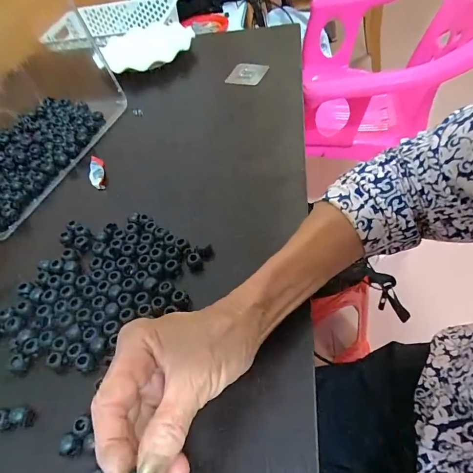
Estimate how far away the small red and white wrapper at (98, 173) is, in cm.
45.8
